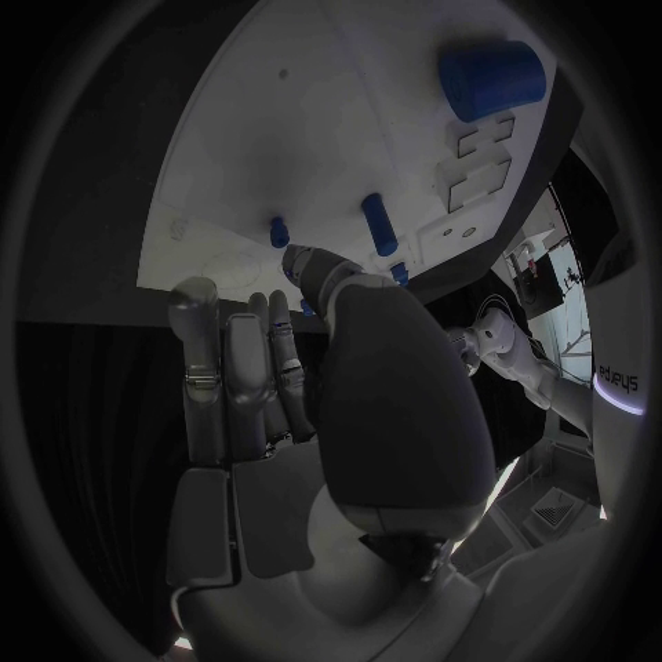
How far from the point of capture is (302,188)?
0.100 meters

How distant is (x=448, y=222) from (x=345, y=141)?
17.3 centimetres

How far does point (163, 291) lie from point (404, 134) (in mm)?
231

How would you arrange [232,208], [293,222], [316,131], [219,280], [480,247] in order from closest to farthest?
1. [316,131]
2. [232,208]
3. [293,222]
4. [219,280]
5. [480,247]

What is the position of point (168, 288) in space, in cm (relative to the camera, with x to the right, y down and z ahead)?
(-15.4, -3.3, 14.3)

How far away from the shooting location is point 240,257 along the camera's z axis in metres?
0.151

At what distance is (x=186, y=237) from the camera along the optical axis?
0.349 feet

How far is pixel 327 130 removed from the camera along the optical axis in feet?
0.230

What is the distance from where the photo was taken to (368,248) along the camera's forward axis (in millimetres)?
206

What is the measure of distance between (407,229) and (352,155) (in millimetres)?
133

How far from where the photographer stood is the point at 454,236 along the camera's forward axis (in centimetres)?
21.6

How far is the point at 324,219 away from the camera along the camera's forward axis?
13.3cm

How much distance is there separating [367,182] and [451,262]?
1.062ft

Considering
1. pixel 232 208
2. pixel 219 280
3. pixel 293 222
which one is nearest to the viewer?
pixel 232 208

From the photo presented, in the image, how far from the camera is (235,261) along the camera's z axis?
0.501ft

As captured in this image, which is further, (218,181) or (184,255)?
(184,255)

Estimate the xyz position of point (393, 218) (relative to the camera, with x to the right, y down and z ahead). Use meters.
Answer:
(0.068, -0.091, 0.168)

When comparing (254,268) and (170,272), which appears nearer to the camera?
(170,272)

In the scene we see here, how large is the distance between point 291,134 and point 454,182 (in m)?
0.128

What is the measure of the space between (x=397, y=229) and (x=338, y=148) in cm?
13.0

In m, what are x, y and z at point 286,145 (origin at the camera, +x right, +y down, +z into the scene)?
(-0.019, -0.071, 0.072)

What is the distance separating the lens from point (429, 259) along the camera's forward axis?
0.276 metres

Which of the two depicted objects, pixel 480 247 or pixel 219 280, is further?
pixel 480 247
